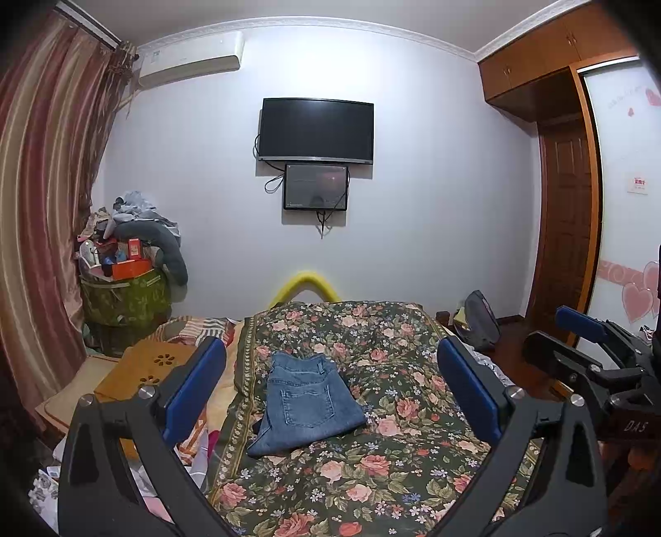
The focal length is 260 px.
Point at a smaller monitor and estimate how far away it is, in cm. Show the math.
Pixel: (315, 187)
Endpoints: (284, 185), (348, 188)
Size in the image = √((348 − 284)² + (188 − 185)²) = 64 px
Real size ≈ 39.8 cm
Depth = focal length × real size ÷ size in the image = 260 × 39.8 ÷ 64 = 161.7 cm
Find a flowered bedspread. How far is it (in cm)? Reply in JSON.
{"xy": [392, 466], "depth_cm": 29.2}
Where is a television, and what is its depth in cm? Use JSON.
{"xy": [315, 130], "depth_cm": 144.5}
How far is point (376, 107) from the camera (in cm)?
151.8
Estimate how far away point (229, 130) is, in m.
1.433
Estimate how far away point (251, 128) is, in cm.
145.2
